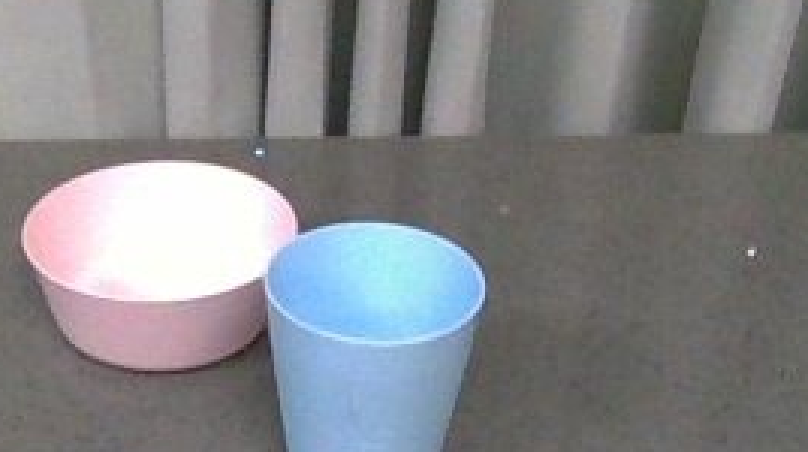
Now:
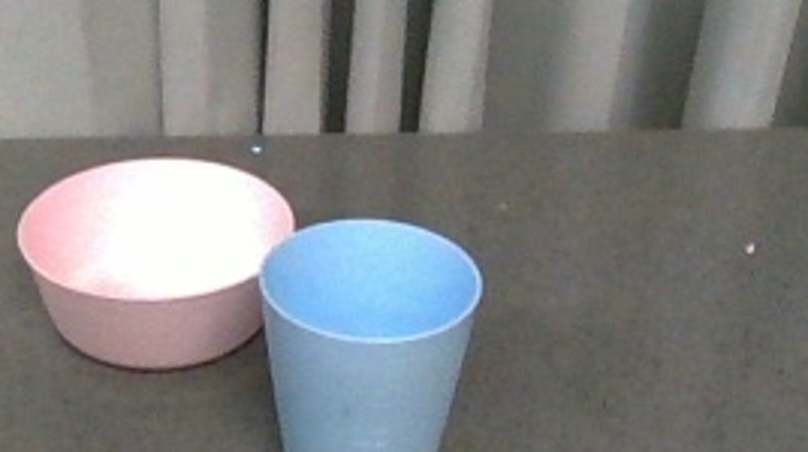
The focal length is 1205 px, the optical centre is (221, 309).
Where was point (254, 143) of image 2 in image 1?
[257, 145]
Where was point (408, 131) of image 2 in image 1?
[410, 134]
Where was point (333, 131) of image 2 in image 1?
[335, 133]
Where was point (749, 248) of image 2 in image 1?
[750, 252]
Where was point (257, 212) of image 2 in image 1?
[261, 215]
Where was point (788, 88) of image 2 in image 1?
[789, 92]
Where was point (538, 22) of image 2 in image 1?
[540, 26]
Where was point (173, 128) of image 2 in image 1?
[176, 130]
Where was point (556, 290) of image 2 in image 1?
[558, 293]
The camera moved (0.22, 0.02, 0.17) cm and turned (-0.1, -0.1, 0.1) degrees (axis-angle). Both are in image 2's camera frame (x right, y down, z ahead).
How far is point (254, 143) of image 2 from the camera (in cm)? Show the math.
In image 1: (257, 145)
Lens distortion: small
Corrected for the turn = (257, 145) rotated by (0.1, 0.1, -0.1) degrees = (259, 143)
Shift in x = 259 - 254 = 5 px, too small to triangulate
Depth by eye: about 69.5 cm
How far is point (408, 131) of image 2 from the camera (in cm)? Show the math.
In image 1: (410, 134)
Lens distortion: small
Corrected for the turn = (410, 134) rotated by (0.1, 0.1, -0.1) degrees = (412, 131)
Shift in x = 412 - 408 = 4 px, too small to triangulate
Depth by eye: about 72.3 cm
